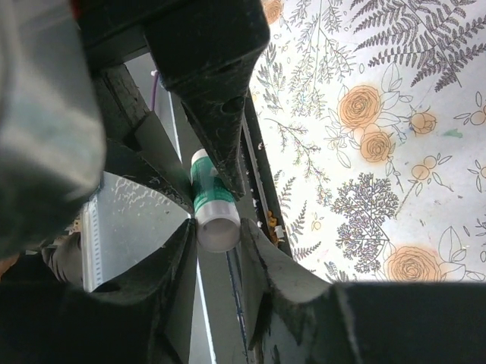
**aligned with the glue stick within 30 millimeters?
[a] No
[b] Yes**
b

